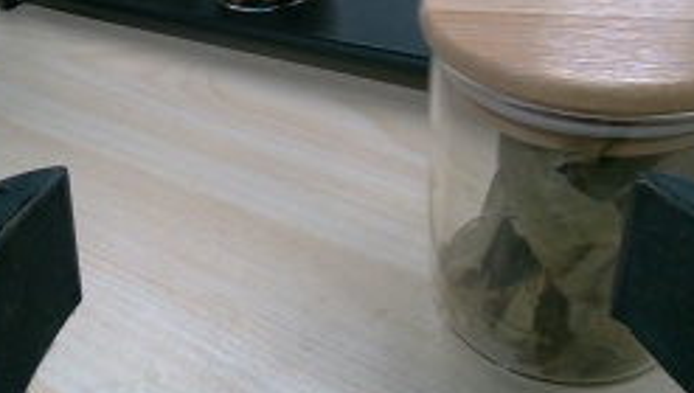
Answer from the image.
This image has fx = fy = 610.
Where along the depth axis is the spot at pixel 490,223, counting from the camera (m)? Approximately 0.127 m.
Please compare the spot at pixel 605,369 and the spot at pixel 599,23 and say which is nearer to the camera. The spot at pixel 599,23 sits closer.
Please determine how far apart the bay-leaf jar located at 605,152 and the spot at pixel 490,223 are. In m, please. Just about 0.028 m.
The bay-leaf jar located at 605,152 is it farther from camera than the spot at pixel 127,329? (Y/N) N.
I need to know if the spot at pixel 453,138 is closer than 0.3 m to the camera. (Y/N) Y.
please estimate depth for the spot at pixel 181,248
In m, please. I'd estimate 0.201 m.
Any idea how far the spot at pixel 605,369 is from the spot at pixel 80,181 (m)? That's roughly 0.188 m.
